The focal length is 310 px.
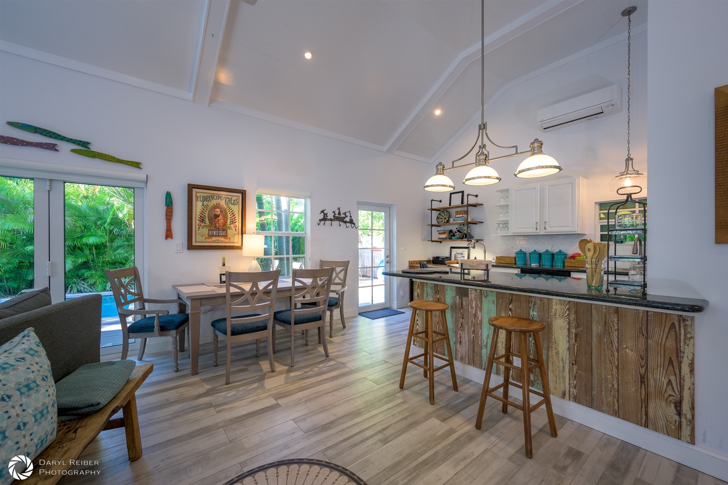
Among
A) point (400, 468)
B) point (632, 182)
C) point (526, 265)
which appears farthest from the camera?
point (526, 265)

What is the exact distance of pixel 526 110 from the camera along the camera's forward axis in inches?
192

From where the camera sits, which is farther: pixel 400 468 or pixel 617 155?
pixel 617 155

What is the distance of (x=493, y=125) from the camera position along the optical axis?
533cm

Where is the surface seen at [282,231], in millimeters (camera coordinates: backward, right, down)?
(-4516, -1193, -169)

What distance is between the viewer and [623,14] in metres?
3.56

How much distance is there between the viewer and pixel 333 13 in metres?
3.19

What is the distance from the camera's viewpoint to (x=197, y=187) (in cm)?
368

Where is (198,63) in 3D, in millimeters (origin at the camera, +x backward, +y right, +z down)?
(-3244, -1750, -1898)

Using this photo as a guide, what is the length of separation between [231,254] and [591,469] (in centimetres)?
390

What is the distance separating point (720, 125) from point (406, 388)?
265 centimetres

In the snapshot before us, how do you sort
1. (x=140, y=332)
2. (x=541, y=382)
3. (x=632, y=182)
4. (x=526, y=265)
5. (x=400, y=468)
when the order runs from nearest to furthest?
(x=400, y=468) → (x=541, y=382) → (x=140, y=332) → (x=632, y=182) → (x=526, y=265)

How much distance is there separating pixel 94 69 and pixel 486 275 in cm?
431

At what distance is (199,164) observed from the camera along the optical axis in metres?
3.75

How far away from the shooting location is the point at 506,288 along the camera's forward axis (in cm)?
224

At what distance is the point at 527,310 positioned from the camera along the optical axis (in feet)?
7.79

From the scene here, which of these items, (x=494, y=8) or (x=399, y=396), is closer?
(x=399, y=396)

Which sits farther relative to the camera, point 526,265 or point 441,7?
point 526,265

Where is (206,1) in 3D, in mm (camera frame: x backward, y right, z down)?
(-2762, -1417, -2174)

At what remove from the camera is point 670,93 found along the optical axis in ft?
6.19

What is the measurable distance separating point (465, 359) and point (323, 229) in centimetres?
281

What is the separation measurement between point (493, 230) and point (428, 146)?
2.00 m

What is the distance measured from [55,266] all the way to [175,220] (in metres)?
1.13
